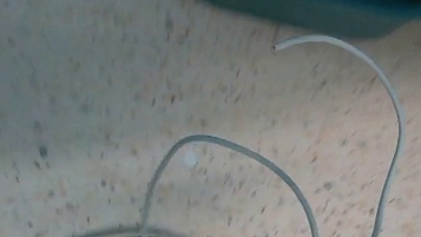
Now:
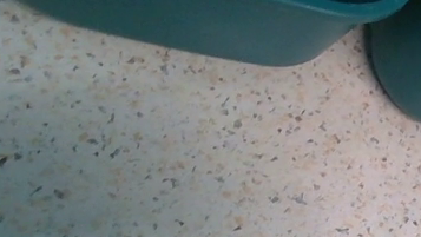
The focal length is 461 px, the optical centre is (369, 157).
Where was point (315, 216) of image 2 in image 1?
[373, 158]
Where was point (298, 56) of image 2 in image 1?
[372, 35]
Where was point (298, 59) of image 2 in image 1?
[373, 37]
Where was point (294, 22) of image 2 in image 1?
[361, 17]
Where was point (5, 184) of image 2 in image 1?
[173, 113]
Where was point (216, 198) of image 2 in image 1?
[301, 137]
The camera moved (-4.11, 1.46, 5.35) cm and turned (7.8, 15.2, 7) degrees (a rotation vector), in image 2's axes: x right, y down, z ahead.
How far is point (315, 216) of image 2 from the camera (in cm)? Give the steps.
Match in image 1: (373, 158)
Lens distortion: small
With the camera's turn undone = (373, 158) rotated by (-7.8, -15.2, -7) degrees = (252, 230)
Disparity in x = 252 - 315 = -63 px
Pixels from centre = 252 - 369 = -117 px
Depth = (focal length * move right - pixels from centre * move ahead) / disparity = (461 * (-4.11) - (-117) * 5.35) / (-63) = (-1894.71 - (-625.95)) / (-63) = -1268.76 / (-63) = 20.1 cm
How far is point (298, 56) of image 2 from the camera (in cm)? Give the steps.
Match in image 1: (372, 35)
Lens distortion: small
With the camera's turn undone = (372, 35) rotated by (-7.8, -15.2, -7) degrees = (237, 105)
Disparity in x = 237 - 298 = -61 px
Pixels from centre = 237 - 369 = -132 px
Depth = (focal length * move right - pixels from centre * move ahead) / disparity = (461 * (-4.11) - (-132) * 5.35) / (-61) = (-1894.71 - (-706.2)) / (-61) = -1188.51 / (-61) = 19.5 cm
